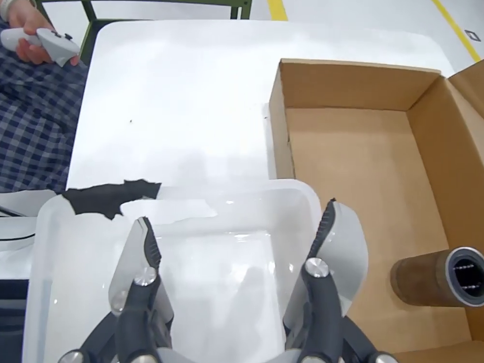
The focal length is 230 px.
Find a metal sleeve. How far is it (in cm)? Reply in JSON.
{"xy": [442, 282], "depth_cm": 18.5}
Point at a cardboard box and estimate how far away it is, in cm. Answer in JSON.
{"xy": [349, 89], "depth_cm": 28.8}
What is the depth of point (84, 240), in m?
0.21
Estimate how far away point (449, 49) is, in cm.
142.8
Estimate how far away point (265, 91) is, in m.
0.33
